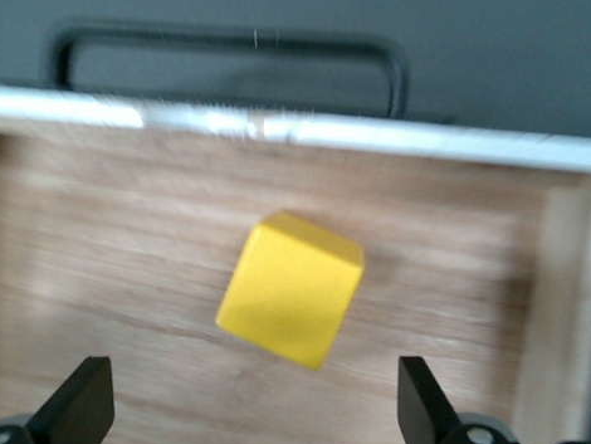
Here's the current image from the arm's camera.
- In a Ken Burns effect going from the handle to the block at pixel (297, 274), does the view drift left or right?
= right
- To drop the handle out of the shot soonest, which way should the camera pan, left or right?
= right
